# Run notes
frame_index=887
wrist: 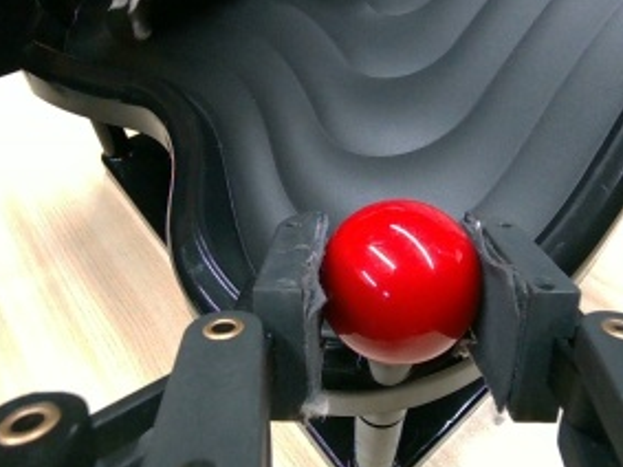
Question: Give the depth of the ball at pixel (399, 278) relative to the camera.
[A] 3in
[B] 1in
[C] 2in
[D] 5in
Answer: [A] 3in

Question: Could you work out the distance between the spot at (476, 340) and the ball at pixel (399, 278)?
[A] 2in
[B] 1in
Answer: [B] 1in

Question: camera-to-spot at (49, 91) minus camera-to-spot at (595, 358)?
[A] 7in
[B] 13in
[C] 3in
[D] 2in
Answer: [A] 7in

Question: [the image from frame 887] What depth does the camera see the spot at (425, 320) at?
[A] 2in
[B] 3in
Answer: [B] 3in

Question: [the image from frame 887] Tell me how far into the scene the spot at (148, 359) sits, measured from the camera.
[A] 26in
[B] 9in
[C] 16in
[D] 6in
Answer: [B] 9in

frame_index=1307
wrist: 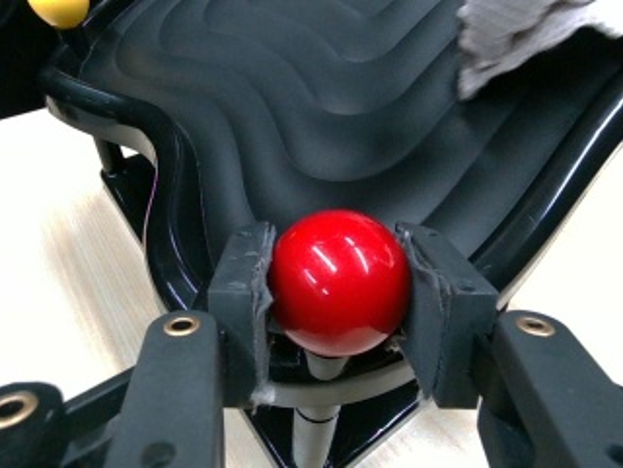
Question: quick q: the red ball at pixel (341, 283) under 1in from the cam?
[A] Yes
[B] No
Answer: [B] No

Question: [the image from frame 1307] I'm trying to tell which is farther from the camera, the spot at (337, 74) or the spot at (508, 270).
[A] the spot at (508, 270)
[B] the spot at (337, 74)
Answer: [B] the spot at (337, 74)

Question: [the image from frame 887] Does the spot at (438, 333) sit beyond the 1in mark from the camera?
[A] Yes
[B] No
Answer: [A] Yes

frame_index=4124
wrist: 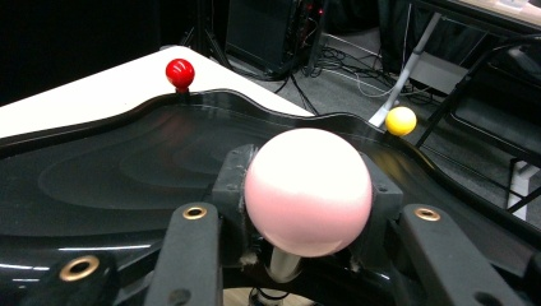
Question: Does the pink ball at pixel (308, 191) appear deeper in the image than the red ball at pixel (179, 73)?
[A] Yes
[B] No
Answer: [B] No

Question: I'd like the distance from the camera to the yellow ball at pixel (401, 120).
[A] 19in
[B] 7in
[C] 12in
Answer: [C] 12in

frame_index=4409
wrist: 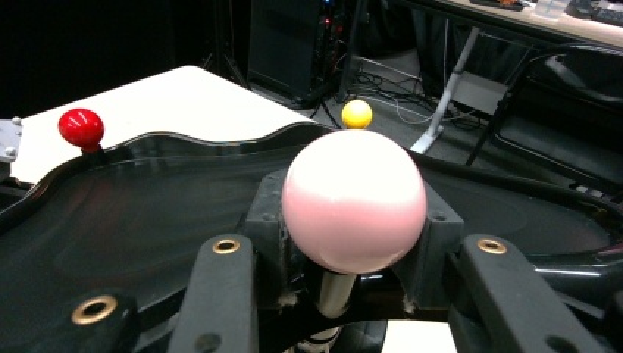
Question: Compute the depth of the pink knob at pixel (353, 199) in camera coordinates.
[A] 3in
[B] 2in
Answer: [A] 3in

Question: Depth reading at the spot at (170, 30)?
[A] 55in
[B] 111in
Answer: [A] 55in

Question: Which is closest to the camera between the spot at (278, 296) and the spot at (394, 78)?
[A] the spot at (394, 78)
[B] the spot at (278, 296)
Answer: [B] the spot at (278, 296)

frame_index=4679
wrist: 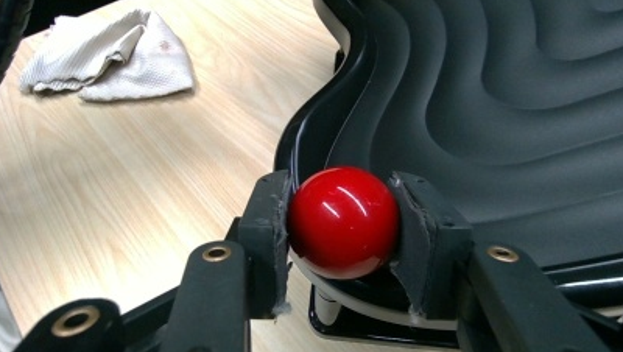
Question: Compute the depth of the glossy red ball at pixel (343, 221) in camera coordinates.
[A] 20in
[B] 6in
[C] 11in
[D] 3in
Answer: [D] 3in

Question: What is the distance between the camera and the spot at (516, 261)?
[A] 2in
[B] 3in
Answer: [B] 3in

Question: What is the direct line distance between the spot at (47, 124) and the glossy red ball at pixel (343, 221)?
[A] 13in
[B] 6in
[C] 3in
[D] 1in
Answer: [A] 13in

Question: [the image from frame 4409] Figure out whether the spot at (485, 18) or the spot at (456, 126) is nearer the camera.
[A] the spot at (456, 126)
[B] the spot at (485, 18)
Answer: [B] the spot at (485, 18)

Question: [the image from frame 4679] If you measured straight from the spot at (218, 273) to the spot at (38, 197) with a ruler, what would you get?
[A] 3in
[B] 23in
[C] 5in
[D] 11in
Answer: [D] 11in

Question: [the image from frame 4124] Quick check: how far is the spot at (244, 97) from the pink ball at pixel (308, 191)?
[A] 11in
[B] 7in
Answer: [A] 11in

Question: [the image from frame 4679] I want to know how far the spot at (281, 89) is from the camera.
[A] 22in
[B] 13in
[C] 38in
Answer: [B] 13in

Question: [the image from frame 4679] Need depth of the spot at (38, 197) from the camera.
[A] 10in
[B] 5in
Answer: [A] 10in

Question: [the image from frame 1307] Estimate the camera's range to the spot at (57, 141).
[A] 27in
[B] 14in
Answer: [B] 14in

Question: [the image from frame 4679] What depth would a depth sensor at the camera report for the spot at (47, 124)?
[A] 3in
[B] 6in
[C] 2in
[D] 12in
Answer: [D] 12in

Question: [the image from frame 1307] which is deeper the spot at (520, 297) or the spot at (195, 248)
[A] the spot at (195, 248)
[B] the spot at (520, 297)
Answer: [B] the spot at (520, 297)

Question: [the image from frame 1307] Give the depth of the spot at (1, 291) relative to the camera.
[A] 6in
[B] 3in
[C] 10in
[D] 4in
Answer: [C] 10in

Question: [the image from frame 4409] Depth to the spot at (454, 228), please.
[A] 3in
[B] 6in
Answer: [A] 3in

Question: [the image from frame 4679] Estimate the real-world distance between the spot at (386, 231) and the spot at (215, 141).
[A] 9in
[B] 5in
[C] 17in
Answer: [A] 9in

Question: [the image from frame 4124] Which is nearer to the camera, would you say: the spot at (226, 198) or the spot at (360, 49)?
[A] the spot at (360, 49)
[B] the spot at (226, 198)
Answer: [B] the spot at (226, 198)

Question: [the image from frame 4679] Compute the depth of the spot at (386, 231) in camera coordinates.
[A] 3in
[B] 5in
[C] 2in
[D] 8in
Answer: [A] 3in

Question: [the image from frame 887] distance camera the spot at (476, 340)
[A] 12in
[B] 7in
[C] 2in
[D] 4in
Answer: [D] 4in

